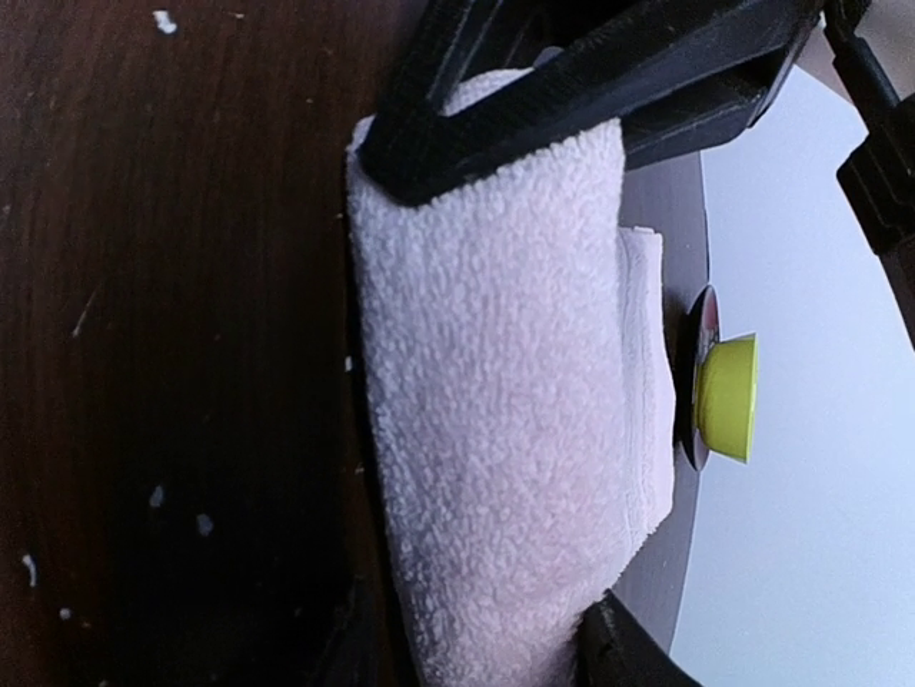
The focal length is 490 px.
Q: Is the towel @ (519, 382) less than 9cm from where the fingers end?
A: Yes
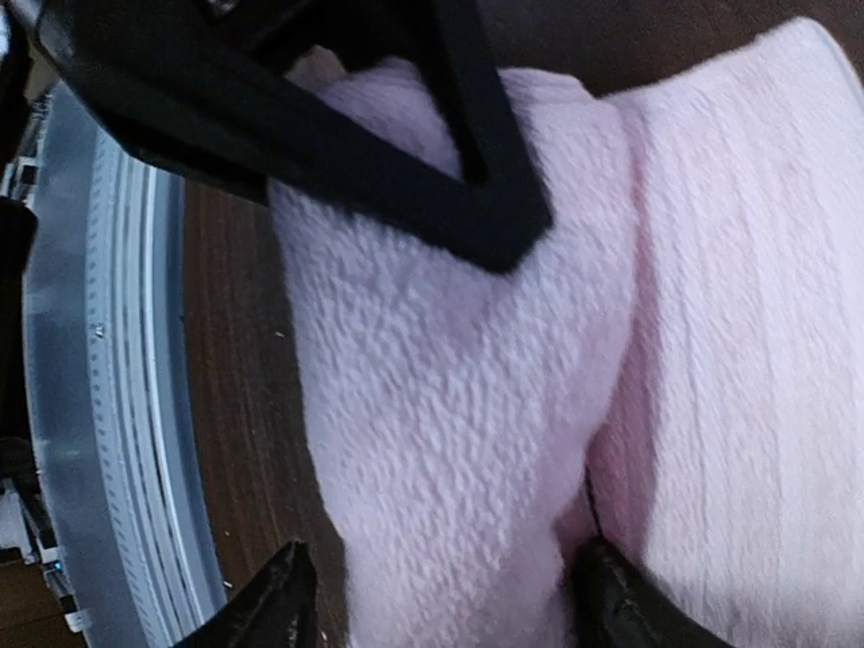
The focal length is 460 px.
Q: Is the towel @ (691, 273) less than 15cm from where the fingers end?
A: Yes
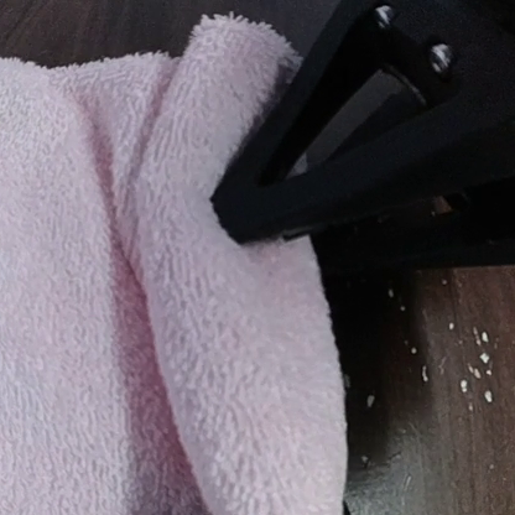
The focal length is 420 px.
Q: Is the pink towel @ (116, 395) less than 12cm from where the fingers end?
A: Yes
